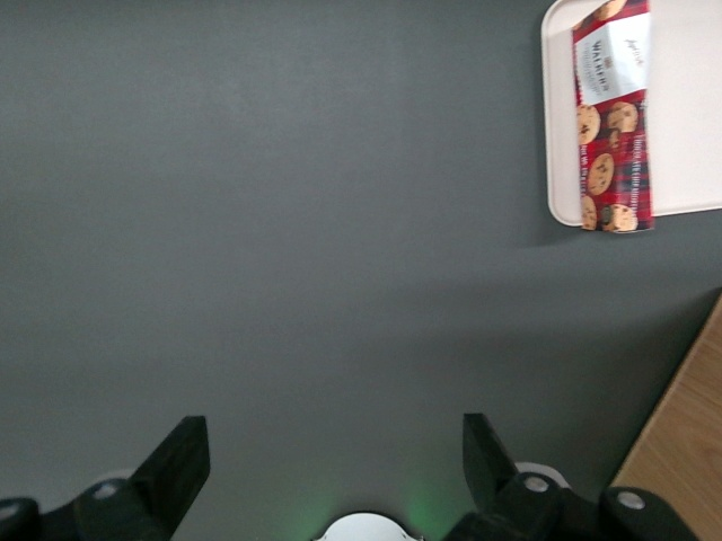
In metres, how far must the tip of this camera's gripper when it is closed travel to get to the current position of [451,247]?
0.45

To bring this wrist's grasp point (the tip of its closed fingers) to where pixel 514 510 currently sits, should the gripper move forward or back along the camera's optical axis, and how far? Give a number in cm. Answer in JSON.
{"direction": "back", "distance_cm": 7.0}

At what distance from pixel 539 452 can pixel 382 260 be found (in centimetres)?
37.4

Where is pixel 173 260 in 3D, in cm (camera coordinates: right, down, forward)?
(-26.7, -2.2, 60.9)

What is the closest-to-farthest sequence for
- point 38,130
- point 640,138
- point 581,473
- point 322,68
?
point 640,138
point 322,68
point 38,130
point 581,473

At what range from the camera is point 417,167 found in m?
0.56

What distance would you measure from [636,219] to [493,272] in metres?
0.17

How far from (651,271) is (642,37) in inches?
11.41

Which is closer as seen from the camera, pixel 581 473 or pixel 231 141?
pixel 231 141

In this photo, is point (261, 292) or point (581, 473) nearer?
point (261, 292)

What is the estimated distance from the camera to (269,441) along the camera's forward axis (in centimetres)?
67.2

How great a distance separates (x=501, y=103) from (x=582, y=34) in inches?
4.18

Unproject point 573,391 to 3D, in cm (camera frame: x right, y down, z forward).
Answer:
(29.9, 16.5, 62.2)

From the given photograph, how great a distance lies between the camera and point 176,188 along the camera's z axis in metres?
0.58

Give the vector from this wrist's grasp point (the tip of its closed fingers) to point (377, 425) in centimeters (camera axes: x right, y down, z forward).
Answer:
(3.1, 17.1, 49.0)

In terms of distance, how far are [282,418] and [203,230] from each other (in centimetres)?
30.1

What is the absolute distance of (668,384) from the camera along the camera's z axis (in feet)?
2.00

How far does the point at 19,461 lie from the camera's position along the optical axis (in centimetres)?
71.1

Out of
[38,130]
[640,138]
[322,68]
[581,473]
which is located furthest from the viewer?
[581,473]

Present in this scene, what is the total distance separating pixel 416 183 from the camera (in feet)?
1.85

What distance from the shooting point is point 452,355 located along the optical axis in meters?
0.62

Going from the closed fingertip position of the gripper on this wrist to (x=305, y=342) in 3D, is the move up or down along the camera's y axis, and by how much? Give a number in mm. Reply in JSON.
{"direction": "down", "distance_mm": 42}

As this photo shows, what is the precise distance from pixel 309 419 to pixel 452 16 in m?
0.57

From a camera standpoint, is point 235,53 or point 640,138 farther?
point 235,53

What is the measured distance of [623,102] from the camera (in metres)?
0.46

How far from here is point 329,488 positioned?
27.04 inches

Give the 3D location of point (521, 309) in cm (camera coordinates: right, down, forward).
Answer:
(21.5, 4.5, 59.6)
